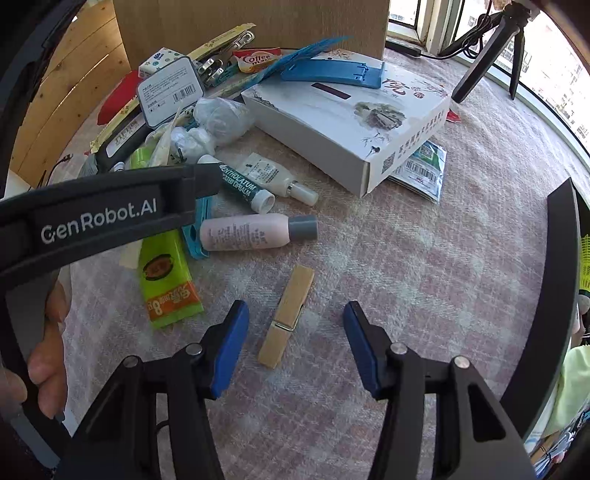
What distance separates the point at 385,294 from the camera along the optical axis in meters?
0.125

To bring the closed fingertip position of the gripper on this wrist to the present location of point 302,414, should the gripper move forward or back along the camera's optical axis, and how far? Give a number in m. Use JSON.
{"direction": "back", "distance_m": 0.021}

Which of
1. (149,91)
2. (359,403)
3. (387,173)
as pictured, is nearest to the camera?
(359,403)

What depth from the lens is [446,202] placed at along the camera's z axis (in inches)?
5.41

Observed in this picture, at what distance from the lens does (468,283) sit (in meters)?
0.119

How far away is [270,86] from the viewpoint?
0.140 metres

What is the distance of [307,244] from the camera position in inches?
5.47

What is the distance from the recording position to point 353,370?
0.114m

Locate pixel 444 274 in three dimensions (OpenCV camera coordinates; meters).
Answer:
(0.096, 0.019, 0.123)

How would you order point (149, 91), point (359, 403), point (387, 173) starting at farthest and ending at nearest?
point (149, 91) → point (387, 173) → point (359, 403)

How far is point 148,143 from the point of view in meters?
0.150

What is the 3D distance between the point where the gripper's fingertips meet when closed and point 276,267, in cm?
2.8

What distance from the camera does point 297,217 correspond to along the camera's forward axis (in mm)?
129

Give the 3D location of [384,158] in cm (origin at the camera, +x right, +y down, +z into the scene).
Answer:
(4.8, -4.7, 11.0)

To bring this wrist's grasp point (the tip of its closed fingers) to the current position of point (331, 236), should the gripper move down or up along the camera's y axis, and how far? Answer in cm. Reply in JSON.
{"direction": "up", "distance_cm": 4.3}

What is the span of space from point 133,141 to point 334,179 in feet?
0.737

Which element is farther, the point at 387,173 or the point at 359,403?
the point at 387,173

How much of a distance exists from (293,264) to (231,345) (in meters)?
0.064

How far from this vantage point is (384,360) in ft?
0.234

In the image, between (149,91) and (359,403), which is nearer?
(359,403)

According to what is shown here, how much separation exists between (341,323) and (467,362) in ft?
0.244

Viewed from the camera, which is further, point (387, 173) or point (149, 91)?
point (149, 91)

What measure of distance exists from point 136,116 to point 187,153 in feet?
0.537

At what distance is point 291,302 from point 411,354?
0.230ft

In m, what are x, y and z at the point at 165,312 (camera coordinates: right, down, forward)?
(-0.087, 0.044, 0.130)

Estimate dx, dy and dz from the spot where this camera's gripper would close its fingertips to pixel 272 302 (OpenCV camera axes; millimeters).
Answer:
(-15, -3, 2)

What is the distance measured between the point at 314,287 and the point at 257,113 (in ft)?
0.434
